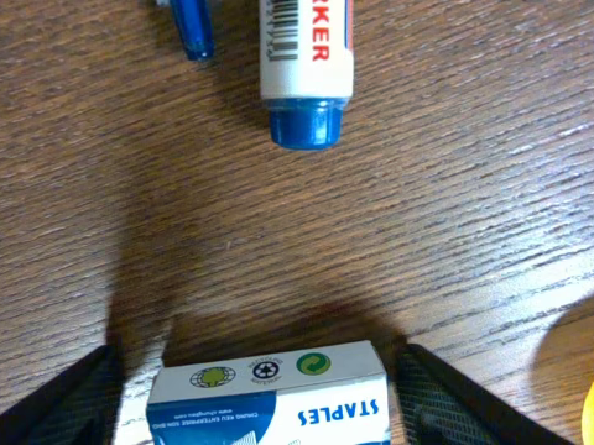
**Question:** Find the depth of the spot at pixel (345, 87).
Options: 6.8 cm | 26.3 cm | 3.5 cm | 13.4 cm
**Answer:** 6.8 cm

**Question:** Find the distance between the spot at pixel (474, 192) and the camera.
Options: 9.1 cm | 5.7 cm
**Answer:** 9.1 cm

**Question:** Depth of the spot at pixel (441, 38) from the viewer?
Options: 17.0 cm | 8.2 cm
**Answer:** 8.2 cm

